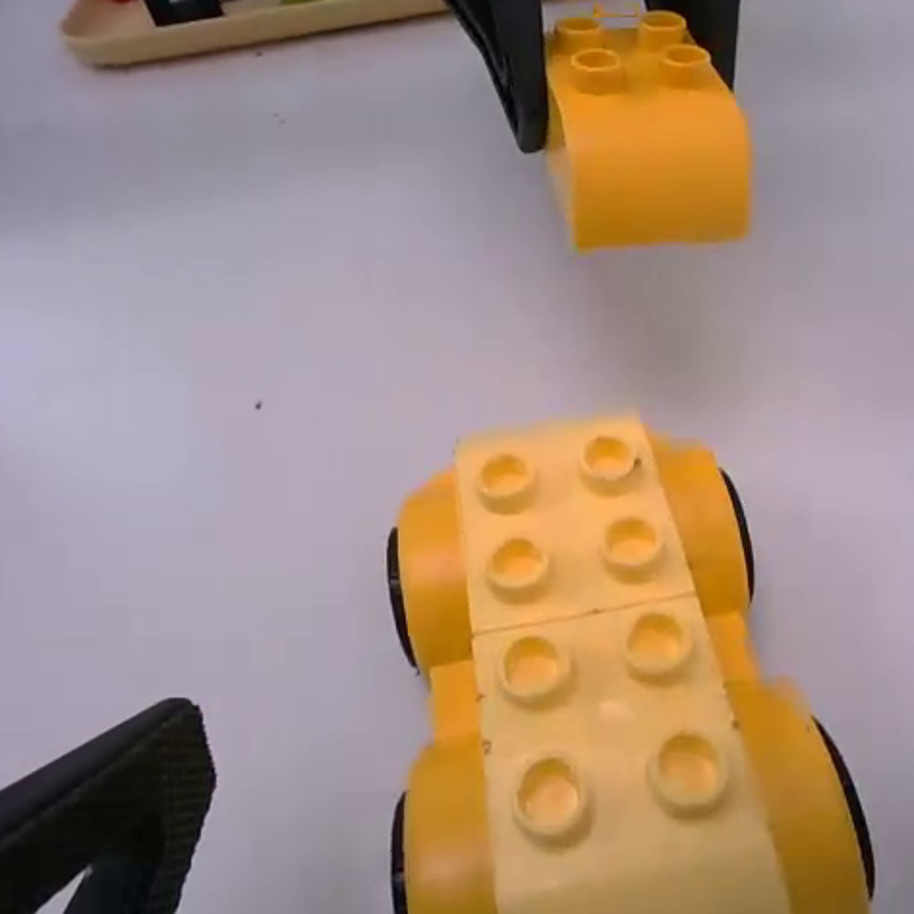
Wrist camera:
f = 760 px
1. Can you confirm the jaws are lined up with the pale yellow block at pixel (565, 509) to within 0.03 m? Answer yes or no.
yes
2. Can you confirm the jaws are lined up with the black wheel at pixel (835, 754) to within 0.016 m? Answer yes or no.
no
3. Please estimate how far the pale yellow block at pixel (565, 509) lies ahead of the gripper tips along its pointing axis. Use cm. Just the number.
3.0
